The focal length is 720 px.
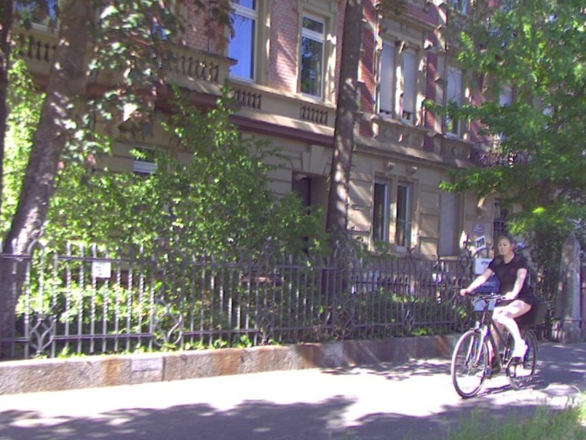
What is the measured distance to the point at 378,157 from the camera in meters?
19.6

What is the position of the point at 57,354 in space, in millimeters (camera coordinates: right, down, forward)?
(-2253, 1230, 6639)

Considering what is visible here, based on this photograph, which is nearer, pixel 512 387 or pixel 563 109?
pixel 512 387

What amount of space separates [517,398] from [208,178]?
17.4 ft

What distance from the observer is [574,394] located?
23.6 feet

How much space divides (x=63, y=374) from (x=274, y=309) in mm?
4129

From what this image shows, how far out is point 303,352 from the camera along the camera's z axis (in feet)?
29.3

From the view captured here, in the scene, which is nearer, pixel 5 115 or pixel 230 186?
pixel 5 115

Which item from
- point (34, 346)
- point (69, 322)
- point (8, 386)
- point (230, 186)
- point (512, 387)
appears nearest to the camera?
point (8, 386)

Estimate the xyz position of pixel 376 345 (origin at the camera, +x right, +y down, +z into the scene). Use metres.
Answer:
(1.13, 1.67, 10.03)

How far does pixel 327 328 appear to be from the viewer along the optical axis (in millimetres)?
9774

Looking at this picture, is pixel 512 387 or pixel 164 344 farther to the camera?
pixel 512 387

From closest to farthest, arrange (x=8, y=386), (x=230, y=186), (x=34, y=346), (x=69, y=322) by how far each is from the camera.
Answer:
(x=8, y=386) < (x=34, y=346) < (x=69, y=322) < (x=230, y=186)

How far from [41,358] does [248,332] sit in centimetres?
272

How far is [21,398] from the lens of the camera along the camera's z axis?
6015mm

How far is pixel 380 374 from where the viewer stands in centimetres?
871

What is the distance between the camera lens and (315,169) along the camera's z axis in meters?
18.0

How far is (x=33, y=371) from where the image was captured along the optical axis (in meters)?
6.35

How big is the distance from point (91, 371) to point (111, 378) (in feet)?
0.83

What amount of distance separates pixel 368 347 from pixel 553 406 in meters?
3.35

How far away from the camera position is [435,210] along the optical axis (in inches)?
843

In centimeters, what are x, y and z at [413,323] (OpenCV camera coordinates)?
(173, 148, 1078)

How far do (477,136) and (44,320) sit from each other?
18.6m
